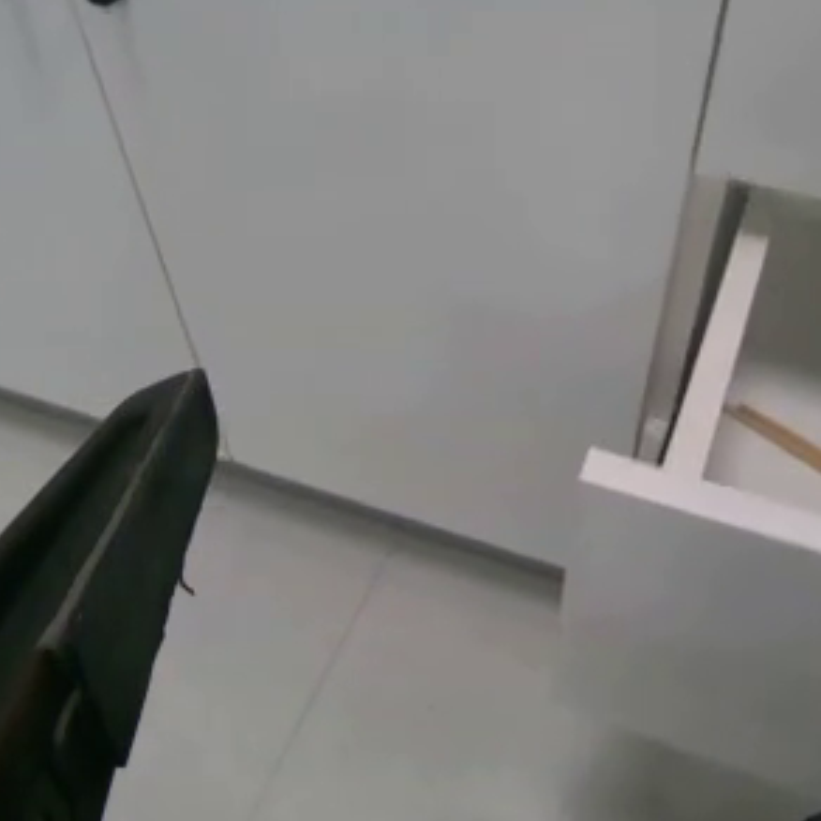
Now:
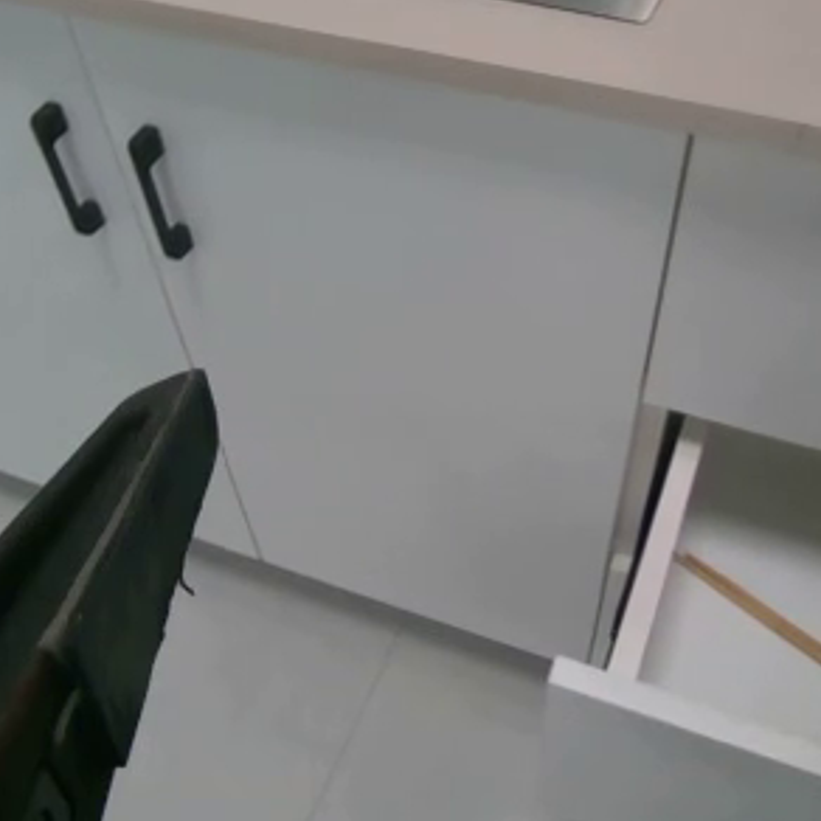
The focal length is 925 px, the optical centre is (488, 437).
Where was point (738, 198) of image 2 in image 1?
out of view
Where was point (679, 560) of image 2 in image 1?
[731, 412]
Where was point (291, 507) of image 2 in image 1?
[259, 381]
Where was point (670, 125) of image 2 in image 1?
out of view
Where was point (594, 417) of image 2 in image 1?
[631, 198]
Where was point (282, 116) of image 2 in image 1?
out of view
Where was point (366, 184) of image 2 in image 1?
out of view
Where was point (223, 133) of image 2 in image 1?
out of view
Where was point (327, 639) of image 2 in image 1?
[306, 566]
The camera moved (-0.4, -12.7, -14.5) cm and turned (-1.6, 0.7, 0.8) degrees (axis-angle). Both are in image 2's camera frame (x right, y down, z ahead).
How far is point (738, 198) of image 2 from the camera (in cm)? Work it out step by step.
Same point in image 1: out of view, so can't triangulate
Depth by eye ≈ 46.3 cm
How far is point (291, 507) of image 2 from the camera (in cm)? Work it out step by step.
Same point in image 1: (259, 381)
Lens distortion: small
Corrected for the turn = (259, 381) rotated by (1.6, -0.7, -0.8) degrees = (246, 358)
Shift in y = 358 − 507 = -149 px
Pixels from centre = 358 − 437 = -79 px
Depth = (focal length × move down − pixels from centre × move ahead) ÷ shift = (925 × (-12.7) − (-79) × (-14.5)) ÷ (-149) = (-11747.5 − 1145.5) ÷ (-149) = -12893 ÷ (-149) = 86.5 cm
